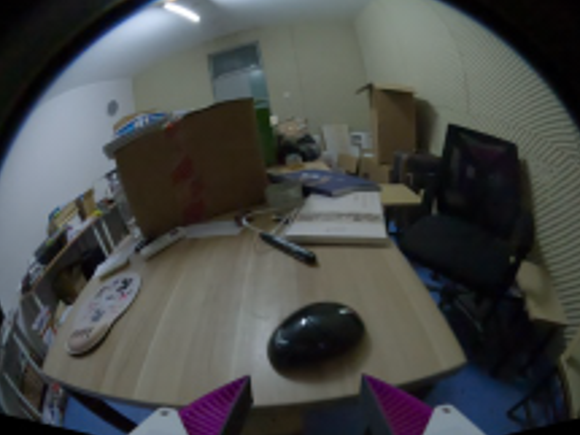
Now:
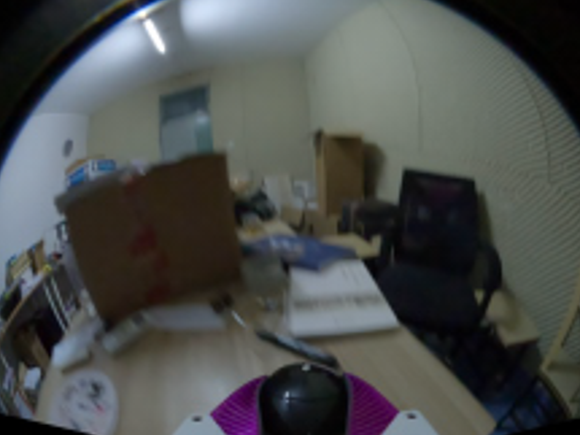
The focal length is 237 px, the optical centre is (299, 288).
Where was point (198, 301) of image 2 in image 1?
[226, 218]
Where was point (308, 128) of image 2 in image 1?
[364, 81]
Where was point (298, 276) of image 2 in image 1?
[314, 199]
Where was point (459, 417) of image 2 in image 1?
[419, 332]
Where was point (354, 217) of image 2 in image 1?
[404, 167]
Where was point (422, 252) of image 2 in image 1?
[463, 207]
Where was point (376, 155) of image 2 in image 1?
[428, 112]
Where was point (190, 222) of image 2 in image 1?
[221, 154]
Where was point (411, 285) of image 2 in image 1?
[446, 234]
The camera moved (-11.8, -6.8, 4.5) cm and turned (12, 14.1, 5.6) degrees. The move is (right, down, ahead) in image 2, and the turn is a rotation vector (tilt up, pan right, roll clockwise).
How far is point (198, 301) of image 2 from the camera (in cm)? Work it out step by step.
Match in image 1: (226, 218)
Lens distortion: too large to triangulate
Depth by eye ~ 50.1 cm
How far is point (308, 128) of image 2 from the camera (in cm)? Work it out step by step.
Match in image 1: (364, 81)
Lens distortion: too large to triangulate
Depth by eye ~ 318.9 cm
